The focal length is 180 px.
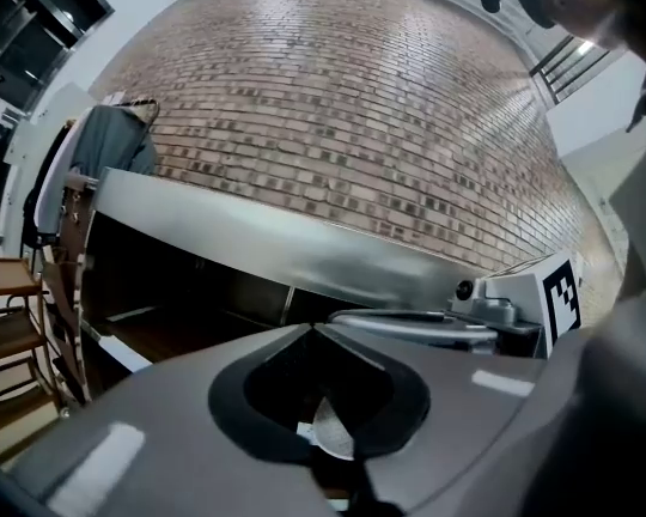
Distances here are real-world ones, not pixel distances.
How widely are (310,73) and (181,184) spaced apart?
3.517 ft

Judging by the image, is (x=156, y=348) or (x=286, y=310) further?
(x=286, y=310)

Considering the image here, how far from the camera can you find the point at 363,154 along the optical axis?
72.7 cm

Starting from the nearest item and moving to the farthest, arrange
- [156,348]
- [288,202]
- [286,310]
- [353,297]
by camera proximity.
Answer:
[353,297] < [156,348] < [286,310] < [288,202]

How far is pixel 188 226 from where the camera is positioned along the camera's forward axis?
0.19 meters

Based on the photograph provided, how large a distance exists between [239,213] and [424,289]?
0.779 feet

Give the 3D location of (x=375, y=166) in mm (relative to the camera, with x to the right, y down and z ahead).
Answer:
(237, -404, 731)

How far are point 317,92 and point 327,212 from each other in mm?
662

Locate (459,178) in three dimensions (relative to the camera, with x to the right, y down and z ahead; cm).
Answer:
(71.3, -39.1, 75.8)

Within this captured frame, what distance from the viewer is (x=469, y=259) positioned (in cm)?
76.5

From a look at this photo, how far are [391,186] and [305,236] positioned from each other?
0.69 metres

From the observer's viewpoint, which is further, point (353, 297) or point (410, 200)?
point (410, 200)

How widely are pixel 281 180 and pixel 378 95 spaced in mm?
722

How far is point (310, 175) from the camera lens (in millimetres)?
715

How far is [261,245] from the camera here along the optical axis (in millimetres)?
193

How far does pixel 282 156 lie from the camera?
706 millimetres

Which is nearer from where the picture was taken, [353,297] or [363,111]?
[353,297]

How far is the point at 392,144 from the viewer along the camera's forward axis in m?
0.73

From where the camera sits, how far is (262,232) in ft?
0.63

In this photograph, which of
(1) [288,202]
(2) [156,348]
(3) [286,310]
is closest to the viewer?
(2) [156,348]

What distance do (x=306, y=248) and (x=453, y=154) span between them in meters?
1.05

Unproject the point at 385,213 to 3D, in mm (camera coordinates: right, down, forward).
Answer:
(270, -188, 736)

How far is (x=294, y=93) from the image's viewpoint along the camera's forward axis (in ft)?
2.31
